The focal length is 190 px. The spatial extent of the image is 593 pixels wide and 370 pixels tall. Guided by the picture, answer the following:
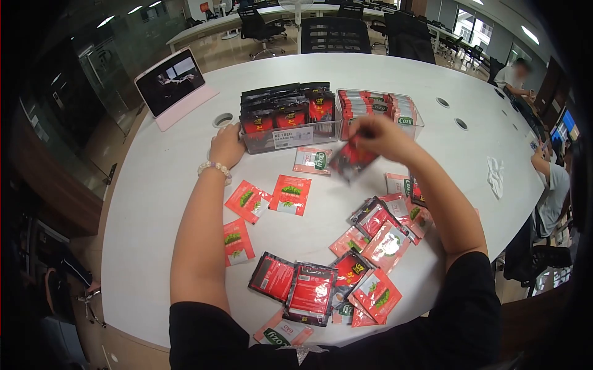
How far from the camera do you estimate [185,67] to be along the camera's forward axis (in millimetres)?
519

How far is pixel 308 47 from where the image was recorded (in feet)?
2.774

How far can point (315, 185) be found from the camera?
1.188 ft

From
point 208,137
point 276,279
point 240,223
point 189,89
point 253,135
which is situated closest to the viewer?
point 276,279

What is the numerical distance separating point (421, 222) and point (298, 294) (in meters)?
0.258

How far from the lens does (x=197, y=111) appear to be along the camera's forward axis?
1.715ft

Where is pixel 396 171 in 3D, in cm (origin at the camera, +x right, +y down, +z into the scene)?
(22.0, -2.9, 36.9)

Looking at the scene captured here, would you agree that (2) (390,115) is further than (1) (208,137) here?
No

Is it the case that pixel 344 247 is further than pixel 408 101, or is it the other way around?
pixel 408 101

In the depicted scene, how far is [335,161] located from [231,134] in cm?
22.5

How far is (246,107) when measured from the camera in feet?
1.215

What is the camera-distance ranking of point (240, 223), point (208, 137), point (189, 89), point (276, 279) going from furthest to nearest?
1. point (189, 89)
2. point (208, 137)
3. point (240, 223)
4. point (276, 279)

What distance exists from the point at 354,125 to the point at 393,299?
0.981ft

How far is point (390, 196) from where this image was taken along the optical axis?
1.075 feet

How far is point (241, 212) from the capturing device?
0.335 meters

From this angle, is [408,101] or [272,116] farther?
[408,101]

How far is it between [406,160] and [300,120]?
0.689ft

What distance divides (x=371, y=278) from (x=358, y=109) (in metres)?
0.328

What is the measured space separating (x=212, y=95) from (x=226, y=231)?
49.1 centimetres

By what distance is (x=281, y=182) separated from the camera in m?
0.367

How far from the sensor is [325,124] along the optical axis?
40.3 cm

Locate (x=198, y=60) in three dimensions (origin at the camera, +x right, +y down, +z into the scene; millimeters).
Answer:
(-2452, -3153, 3559)

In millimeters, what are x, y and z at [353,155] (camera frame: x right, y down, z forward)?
(104, -52, 326)
